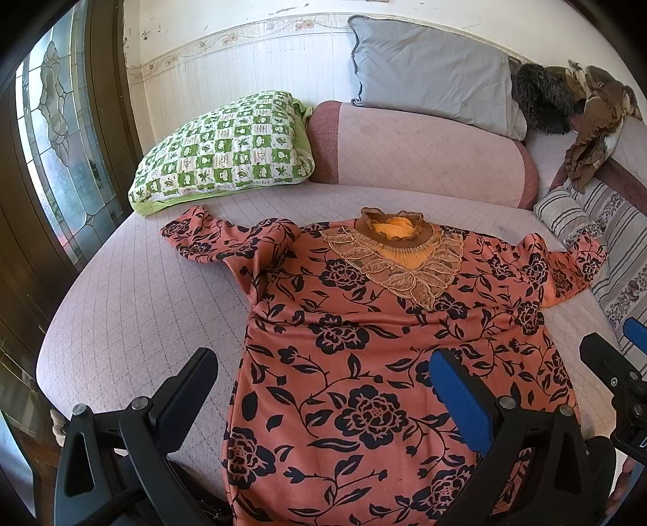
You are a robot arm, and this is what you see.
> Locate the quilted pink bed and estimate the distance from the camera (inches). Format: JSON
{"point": [134, 307], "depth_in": 13}
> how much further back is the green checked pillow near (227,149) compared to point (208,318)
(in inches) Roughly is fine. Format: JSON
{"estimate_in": 8}
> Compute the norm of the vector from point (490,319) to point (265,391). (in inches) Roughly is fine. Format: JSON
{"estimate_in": 12}
